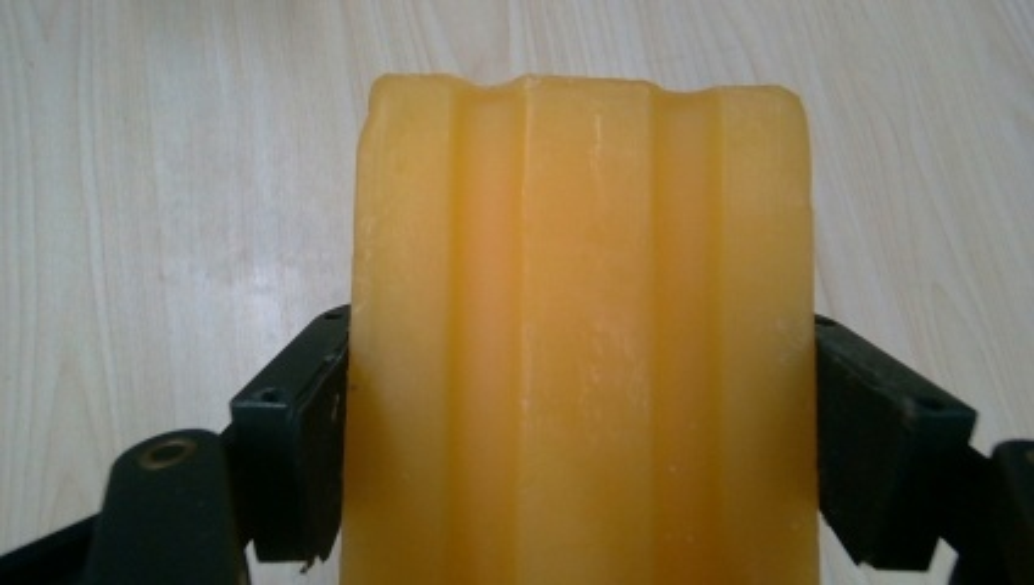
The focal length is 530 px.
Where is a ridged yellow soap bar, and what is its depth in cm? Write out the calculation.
Position in the image: (581, 330)
Endpoints: (349, 330), (813, 330)
Size in pixels = 813 - 349 = 464 px
Actual size ≈ 6.6 cm
Distance from the camera = focal length * actual size / size in pixels = 530 * 6.6 / 464 = 7.5 cm
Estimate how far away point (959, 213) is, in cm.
23.7
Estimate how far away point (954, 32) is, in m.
0.254
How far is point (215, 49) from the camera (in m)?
0.228
